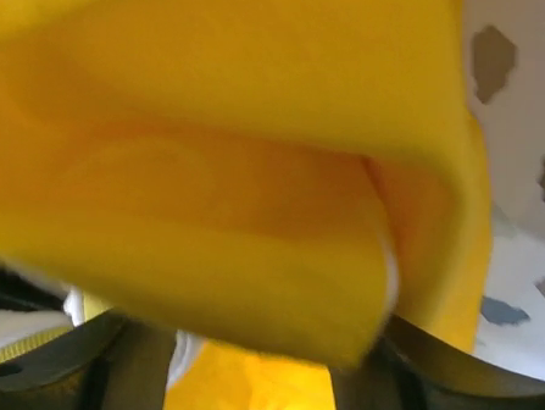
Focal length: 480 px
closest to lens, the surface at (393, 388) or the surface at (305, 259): The surface at (393, 388)
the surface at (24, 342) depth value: 16.0 cm
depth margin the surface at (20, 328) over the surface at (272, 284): 6.3 cm
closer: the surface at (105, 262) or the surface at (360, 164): The surface at (105, 262)
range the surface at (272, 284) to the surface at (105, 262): 3.3 cm
